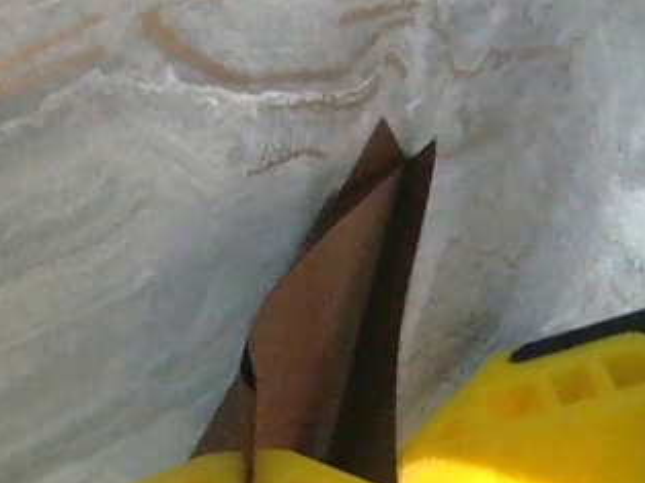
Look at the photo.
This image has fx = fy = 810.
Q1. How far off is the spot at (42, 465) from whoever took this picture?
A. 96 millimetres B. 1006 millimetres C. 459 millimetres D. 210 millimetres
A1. A. 96 millimetres

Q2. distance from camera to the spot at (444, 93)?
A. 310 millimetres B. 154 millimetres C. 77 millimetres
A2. B. 154 millimetres

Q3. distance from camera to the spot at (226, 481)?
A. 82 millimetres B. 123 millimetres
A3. A. 82 millimetres

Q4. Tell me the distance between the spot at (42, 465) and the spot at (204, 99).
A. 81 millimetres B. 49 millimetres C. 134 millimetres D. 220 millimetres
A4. B. 49 millimetres

